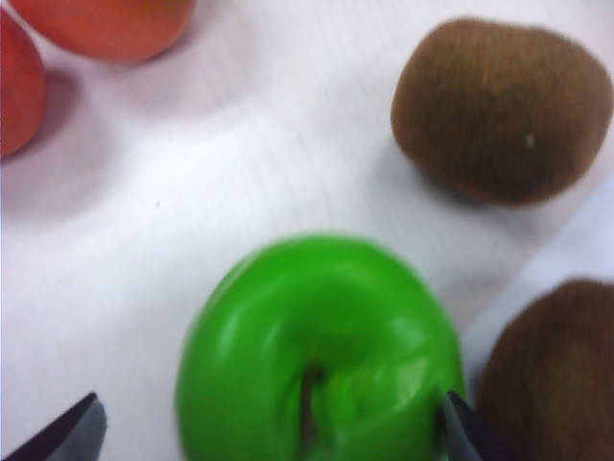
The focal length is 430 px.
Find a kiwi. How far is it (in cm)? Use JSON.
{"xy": [503, 109], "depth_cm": 13.4}
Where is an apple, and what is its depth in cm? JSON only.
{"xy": [322, 351], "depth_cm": 10.6}
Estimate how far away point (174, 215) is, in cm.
18.9
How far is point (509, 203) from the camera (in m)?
0.157
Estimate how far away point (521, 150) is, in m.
0.136
